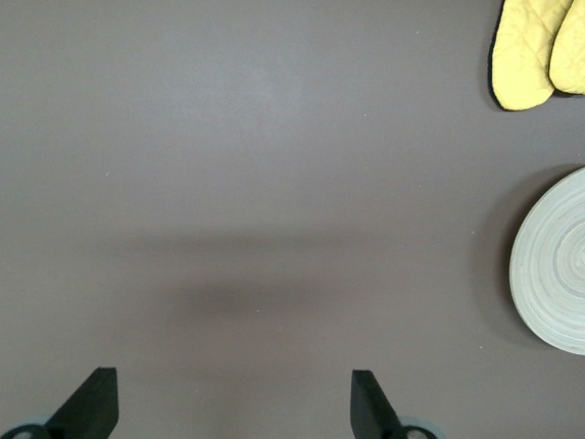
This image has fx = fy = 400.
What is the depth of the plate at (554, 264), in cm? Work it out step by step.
True size ≈ 22.9 cm
Edges: (546, 191), (546, 342)
Size in the image = 342 - 191 = 151 px
Distance = focal length * true size / size in the image = 400 * 22.9 / 151 = 60.7 cm
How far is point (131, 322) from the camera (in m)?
0.59
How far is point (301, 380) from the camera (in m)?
0.62
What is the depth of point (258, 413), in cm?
63.2
